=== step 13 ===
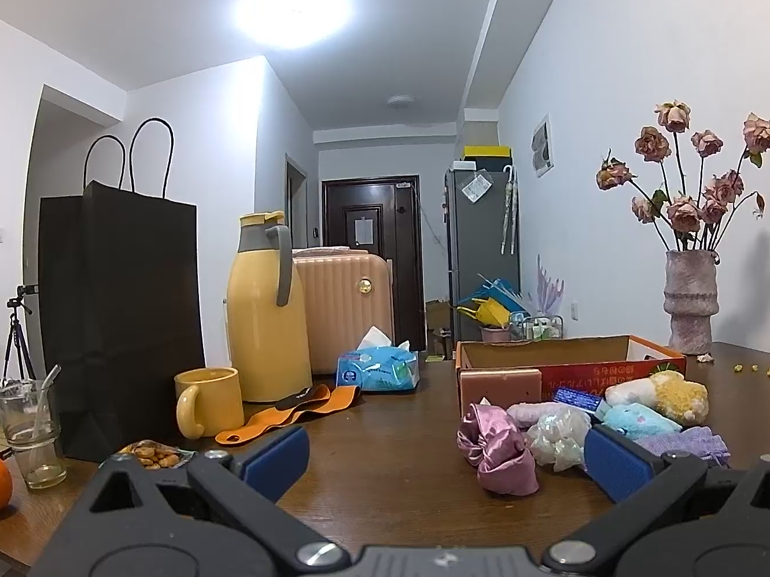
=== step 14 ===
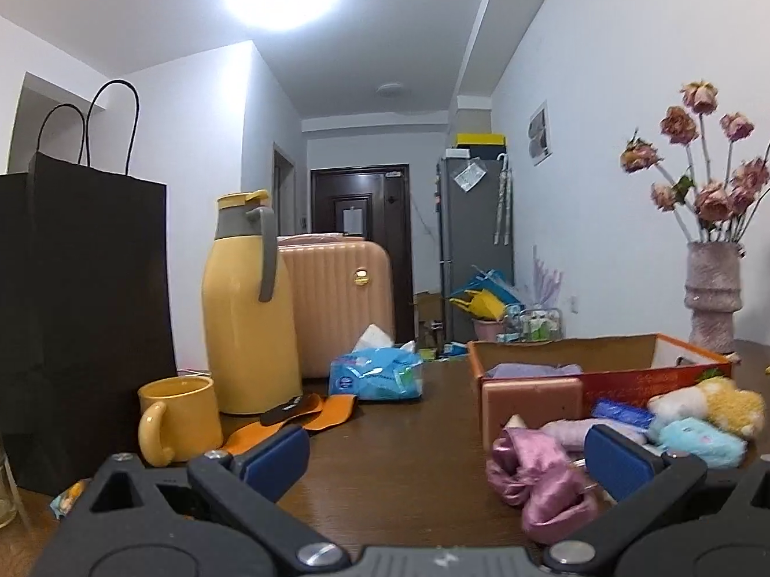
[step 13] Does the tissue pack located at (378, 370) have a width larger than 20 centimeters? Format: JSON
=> {"answer": false}
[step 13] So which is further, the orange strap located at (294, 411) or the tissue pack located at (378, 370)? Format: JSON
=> {"answer": "tissue pack"}
